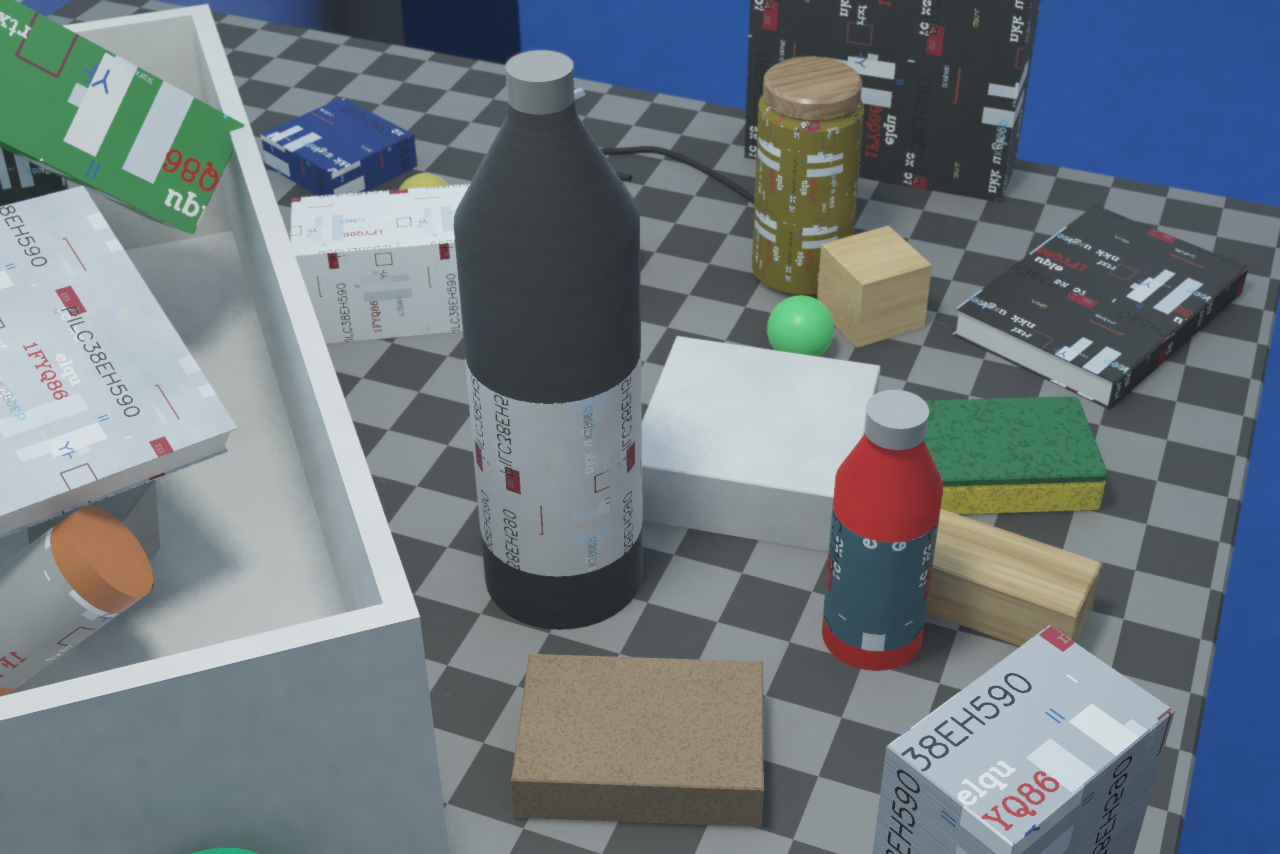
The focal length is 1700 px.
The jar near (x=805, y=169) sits 108.5 cm from the camera.
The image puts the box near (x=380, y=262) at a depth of 108.2 cm.
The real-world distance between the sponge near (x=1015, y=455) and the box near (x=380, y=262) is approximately 41.4 cm.
